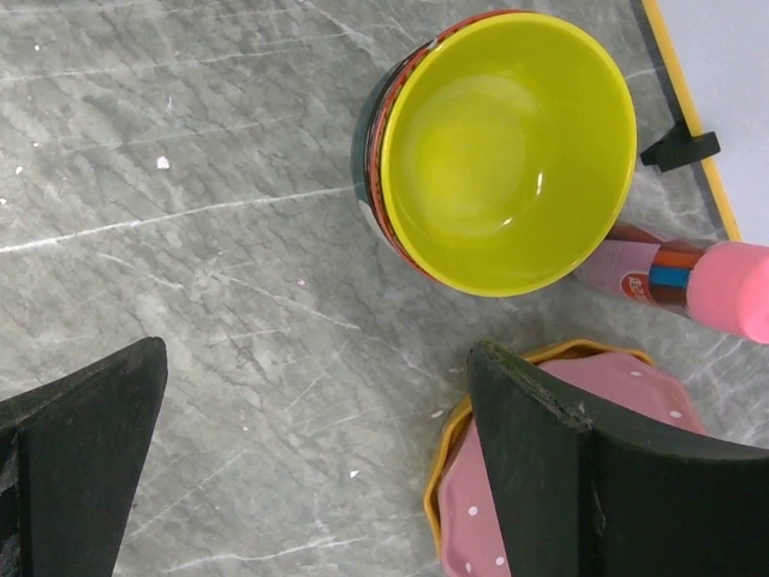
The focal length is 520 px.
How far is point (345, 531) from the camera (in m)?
0.350
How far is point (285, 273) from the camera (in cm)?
29.9
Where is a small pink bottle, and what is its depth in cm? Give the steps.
Location: (752, 291)
Opposite edges: (694, 319), (719, 243)
Apparent size = sqrt((719 - 694)^2 + (319 - 243)^2) = 80 px
Physical size ≈ 3.7 cm
Distance = focal length * physical size / apparent size = 520 * 3.7 / 80 = 24.1 cm
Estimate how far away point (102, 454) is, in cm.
11.0
